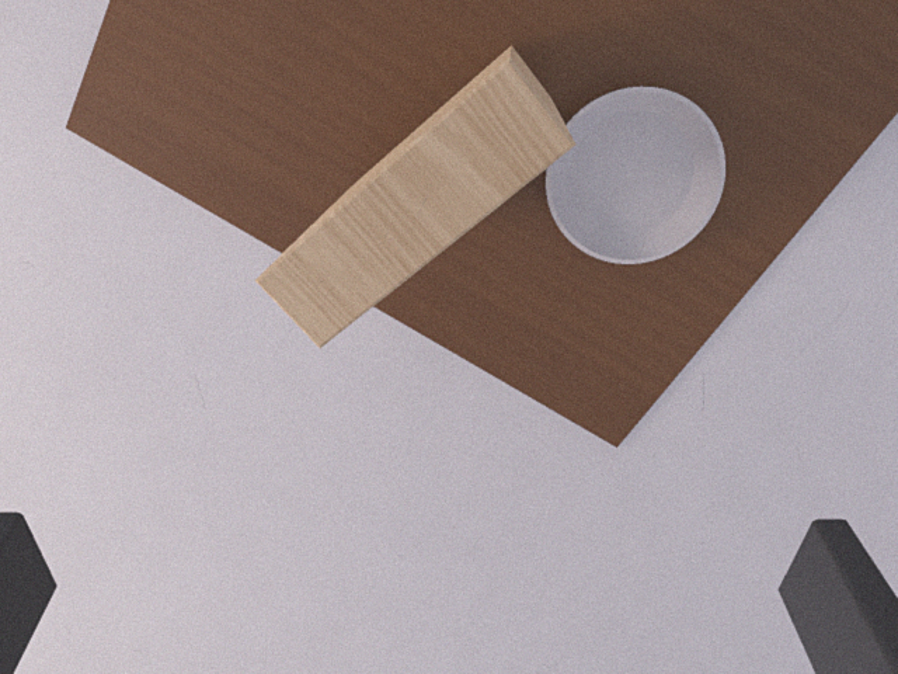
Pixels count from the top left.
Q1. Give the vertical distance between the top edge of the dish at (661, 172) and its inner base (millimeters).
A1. 10 mm

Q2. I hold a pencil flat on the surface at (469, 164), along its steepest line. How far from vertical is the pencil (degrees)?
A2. 90 deg

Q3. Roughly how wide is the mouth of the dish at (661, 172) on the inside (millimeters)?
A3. 60 mm

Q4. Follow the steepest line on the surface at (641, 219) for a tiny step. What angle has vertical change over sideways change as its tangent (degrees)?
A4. 0 deg

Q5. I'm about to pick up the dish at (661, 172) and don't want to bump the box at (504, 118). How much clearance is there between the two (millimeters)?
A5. 9 mm

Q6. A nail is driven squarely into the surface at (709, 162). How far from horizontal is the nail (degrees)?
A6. 37 deg

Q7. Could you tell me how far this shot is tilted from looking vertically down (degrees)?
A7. 24 deg

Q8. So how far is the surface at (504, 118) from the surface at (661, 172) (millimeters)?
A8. 132 mm

